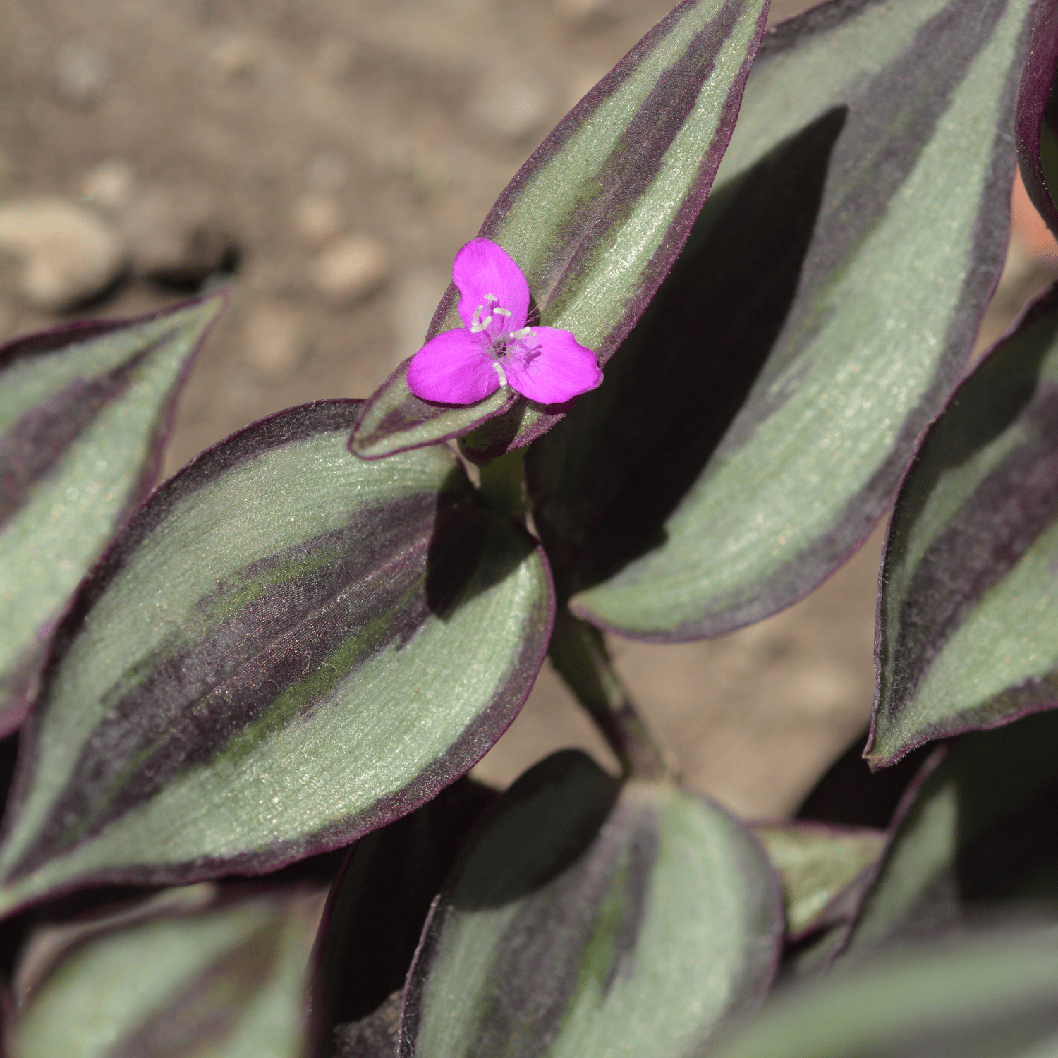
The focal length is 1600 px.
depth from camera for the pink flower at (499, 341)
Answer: Approximately 0.12 m.
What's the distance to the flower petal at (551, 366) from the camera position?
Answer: The depth is 0.11 m.
